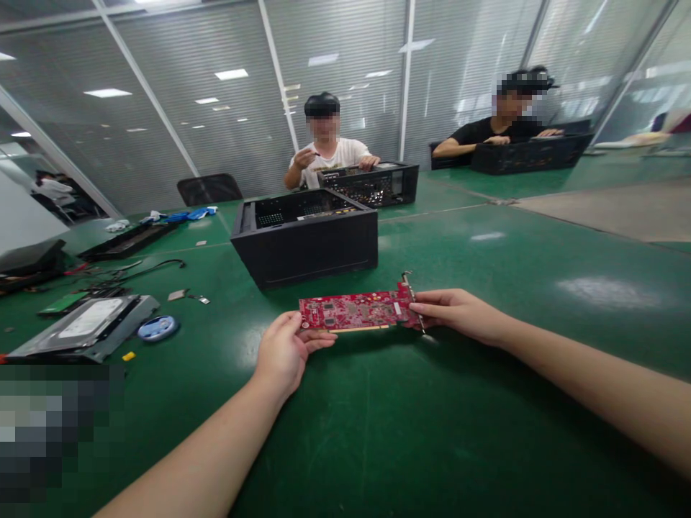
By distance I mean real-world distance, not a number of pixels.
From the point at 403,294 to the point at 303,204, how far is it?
53.7cm

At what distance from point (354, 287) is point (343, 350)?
0.604 feet

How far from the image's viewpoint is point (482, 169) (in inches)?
54.96

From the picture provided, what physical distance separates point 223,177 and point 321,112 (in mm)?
1131

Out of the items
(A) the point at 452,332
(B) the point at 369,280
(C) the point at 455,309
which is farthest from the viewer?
(B) the point at 369,280

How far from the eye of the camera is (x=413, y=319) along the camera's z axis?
0.335 meters

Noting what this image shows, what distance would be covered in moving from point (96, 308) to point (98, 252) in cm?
61.6

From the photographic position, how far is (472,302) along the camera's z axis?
12.26 inches

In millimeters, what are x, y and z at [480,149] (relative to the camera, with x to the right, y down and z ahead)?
(750, -812, 1401)

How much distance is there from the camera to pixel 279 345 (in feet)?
0.837

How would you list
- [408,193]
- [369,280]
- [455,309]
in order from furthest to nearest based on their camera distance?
1. [408,193]
2. [369,280]
3. [455,309]

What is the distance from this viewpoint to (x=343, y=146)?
1.403 metres

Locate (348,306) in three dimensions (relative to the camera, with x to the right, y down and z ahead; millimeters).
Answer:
(3, 96, 334)

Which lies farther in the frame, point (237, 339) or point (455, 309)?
point (237, 339)

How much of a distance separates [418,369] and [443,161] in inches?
68.06

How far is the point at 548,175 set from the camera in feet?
3.885

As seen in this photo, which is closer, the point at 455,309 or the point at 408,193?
the point at 455,309

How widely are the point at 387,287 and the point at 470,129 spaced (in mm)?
1609

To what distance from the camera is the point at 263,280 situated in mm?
449

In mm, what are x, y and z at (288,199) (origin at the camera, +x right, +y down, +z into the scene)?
(-184, -249, 707)

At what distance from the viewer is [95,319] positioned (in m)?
0.344

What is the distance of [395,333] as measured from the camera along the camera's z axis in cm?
34.7
